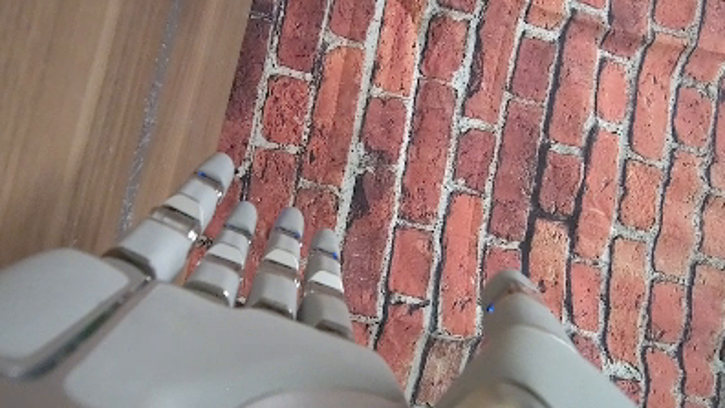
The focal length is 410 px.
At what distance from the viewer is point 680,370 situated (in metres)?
0.656

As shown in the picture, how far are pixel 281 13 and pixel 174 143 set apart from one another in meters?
0.287

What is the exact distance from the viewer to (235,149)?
52.2 centimetres

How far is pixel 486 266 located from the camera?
59.3cm

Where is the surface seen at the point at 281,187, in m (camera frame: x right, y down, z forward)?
(-0.109, -0.020, 0.533)

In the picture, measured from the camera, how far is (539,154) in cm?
62.3

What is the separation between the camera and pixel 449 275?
57.2 centimetres

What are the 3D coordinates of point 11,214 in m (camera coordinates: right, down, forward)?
(-0.136, 0.004, 0.146)

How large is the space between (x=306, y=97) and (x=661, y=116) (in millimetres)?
538

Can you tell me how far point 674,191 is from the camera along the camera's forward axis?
666mm

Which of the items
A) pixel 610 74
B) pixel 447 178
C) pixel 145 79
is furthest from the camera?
pixel 610 74

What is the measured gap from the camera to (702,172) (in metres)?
0.674

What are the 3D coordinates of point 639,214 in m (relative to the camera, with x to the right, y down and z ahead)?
(0.409, 0.016, 0.653)

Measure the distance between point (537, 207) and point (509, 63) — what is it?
0.196 meters

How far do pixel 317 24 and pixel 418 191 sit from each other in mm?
249

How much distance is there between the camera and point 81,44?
168 millimetres

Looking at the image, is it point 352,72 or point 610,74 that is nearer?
point 352,72

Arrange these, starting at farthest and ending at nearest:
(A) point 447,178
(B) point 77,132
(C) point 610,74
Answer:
1. (C) point 610,74
2. (A) point 447,178
3. (B) point 77,132

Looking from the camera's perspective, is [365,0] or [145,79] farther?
[365,0]

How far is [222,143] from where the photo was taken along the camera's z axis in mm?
518

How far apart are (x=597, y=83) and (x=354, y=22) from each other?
1.223ft

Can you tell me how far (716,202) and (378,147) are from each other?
1.745 ft
